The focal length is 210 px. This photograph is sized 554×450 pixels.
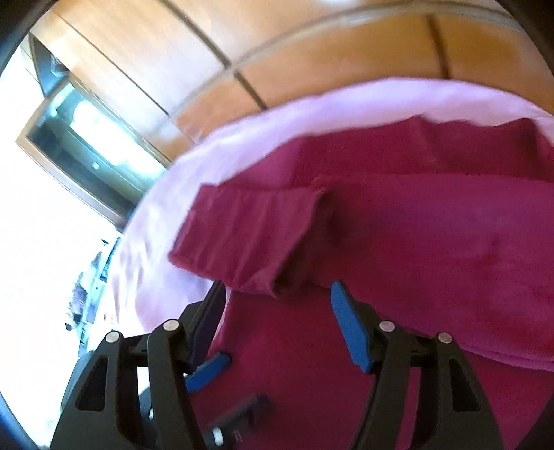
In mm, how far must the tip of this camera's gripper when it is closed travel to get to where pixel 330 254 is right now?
54

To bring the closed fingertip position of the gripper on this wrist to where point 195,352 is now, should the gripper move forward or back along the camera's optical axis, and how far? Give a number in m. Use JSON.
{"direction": "back", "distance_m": 0.065}

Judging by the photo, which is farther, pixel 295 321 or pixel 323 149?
pixel 323 149

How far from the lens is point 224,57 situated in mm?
335

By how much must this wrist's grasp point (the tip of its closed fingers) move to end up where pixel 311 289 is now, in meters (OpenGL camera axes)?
(0.026, -0.008, -0.029)

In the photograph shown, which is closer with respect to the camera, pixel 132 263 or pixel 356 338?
pixel 356 338

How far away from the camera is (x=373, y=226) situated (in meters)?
0.152

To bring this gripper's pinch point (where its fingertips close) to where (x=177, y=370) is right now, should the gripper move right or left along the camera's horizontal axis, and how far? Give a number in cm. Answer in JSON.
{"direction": "left", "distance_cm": 3.1}

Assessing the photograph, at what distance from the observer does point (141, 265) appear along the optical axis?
1.175ft

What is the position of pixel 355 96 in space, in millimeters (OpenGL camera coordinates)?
(118, 204, -256)

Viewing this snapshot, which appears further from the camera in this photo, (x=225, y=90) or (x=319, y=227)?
(x=225, y=90)

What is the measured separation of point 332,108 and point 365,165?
15.7 cm

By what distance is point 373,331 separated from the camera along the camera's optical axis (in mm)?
68

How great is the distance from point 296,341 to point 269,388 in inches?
1.77

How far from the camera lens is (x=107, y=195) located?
214.0 cm

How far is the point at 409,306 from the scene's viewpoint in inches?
4.36

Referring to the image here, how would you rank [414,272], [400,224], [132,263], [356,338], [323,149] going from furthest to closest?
1. [132,263]
2. [323,149]
3. [400,224]
4. [414,272]
5. [356,338]

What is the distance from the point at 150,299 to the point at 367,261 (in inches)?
12.02

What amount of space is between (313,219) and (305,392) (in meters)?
0.131

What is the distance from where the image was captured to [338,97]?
10.93 inches

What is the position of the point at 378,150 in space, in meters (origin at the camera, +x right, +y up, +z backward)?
(0.097, 0.078, -0.177)

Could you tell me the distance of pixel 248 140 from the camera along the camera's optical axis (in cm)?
36.8

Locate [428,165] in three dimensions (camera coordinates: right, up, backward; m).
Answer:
(0.128, 0.056, -0.141)

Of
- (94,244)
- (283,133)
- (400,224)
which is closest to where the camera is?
(400,224)

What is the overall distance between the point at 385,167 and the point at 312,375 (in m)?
0.177

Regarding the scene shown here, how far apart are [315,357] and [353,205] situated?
4.68 inches

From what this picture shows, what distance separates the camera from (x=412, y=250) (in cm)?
12.7
